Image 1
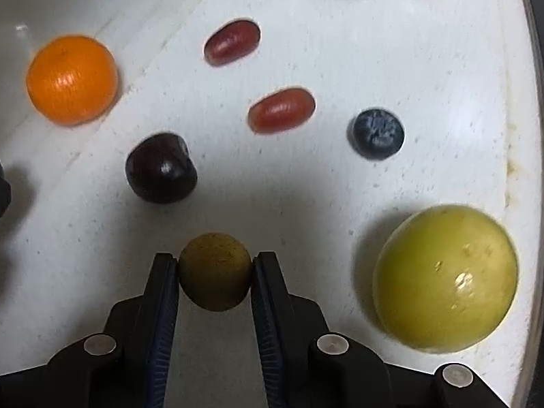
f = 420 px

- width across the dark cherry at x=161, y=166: 26mm
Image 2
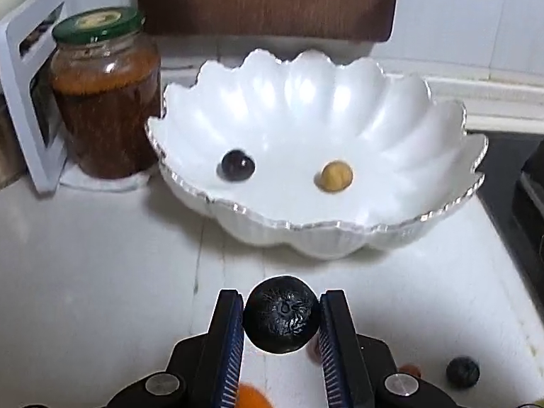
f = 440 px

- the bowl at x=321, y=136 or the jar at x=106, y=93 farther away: the bowl
